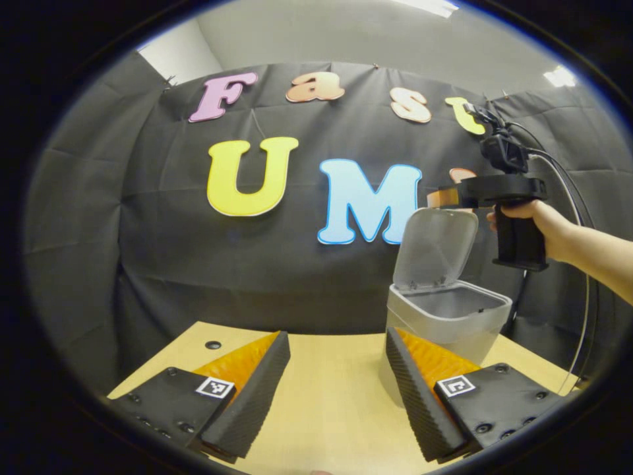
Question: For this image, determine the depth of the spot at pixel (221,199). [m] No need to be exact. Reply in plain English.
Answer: Relative to the camera, the spot at pixel (221,199) sits at a depth of 0.67 m.

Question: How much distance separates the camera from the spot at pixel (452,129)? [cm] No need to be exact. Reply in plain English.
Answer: The spot at pixel (452,129) appears at a camera distance of 67 cm.

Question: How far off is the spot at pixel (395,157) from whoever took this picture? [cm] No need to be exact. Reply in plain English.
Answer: The spot at pixel (395,157) lies at roughly 70 cm from the camera.

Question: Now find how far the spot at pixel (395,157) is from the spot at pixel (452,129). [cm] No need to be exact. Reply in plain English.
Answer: The real-world distance between the spot at pixel (452,129) and the spot at pixel (395,157) is approximately 35 cm.

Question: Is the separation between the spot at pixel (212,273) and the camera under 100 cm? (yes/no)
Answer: yes

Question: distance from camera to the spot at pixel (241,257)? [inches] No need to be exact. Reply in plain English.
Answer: The spot at pixel (241,257) lies at roughly 27 in from the camera.

